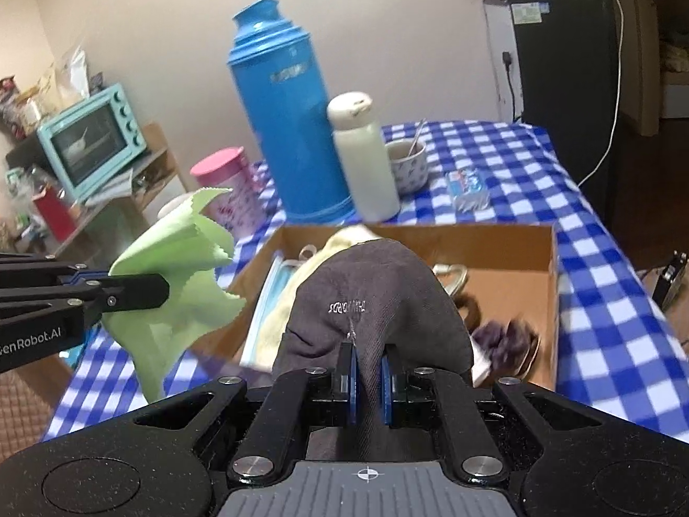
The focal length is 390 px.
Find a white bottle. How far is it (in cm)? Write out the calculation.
Position in the image: (357, 139)
Edges: (341, 163), (386, 150)
Apparent size = sqrt((386 - 341)**2 + (163 - 150)**2) = 47 px
Real size ~ 6.5 cm
Depth = focal length * real size / apparent size = 390 * 6.5 / 47 = 53.9 cm
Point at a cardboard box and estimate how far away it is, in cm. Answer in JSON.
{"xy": [512, 262], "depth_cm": 41.7}
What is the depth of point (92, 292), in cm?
15.3
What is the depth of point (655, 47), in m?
1.75
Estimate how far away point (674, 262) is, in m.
0.61
